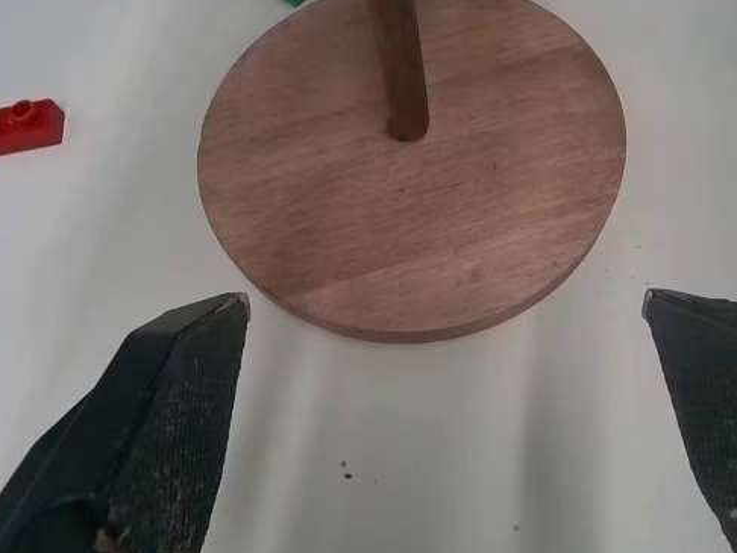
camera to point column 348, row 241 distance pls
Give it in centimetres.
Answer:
18.5
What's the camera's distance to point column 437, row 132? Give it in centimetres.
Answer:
19.5
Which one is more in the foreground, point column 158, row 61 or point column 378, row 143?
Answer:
point column 378, row 143
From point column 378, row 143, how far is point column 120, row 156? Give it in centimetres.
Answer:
10.1
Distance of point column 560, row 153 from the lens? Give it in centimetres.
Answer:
18.5
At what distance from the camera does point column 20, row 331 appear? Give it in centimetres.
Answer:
20.5
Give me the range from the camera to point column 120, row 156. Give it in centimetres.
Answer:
22.8
